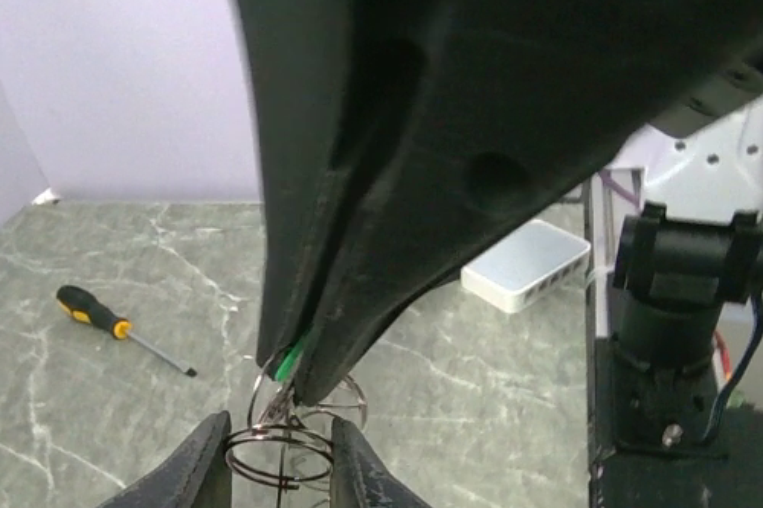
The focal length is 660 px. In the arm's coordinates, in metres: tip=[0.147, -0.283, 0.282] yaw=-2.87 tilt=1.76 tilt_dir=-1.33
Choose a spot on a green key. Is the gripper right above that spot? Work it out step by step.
Green key: pixel (286, 368)
Where the gripper would land: below the picture
Offset right in the picture ≈ 0.005 m
Offset up in the picture ≈ -0.008 m (measured in the arm's xy plane; from this camera angle, the point appears above the landing spot)
Picture right, in the arm's axes = (cos(yaw), sin(yaw)) = (cos(-2.87), sin(-2.87)) = (-0.963, -0.268)
Picture up, in the arm's axes = (-sin(yaw), cos(yaw)) = (0.268, -0.963)
Move = offset right · picture right + offset up · picture up = 0.005 · (-0.963, -0.268) + (-0.008) · (0.268, -0.963) = (-0.007, 0.006) m
Target = tip + move = (0.147, -0.283) + (-0.007, 0.006) = (0.140, -0.277) m
Distance to move = √((-0.007)² + 0.006²) = 0.009 m
Lined up (within 0.02 m)? 0.009 < 0.02, so yes
